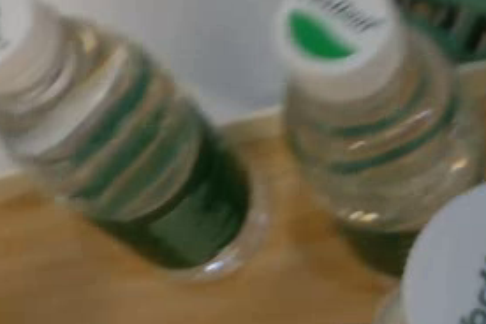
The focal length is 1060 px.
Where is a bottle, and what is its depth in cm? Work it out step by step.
Pixel: (379, 120)
Endpoints: (298, 161), (447, 61)
Span in pixels = sqrt((447 - 298)^2 + (161 - 61)^2) = 179 px
Real span ≈ 5.4 cm
Distance from the camera = focal length * real span / span in pixels = 1060 * 5.4 / 179 = 32.0 cm
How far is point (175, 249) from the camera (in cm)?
40.9
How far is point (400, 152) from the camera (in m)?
0.306
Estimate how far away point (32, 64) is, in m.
0.303
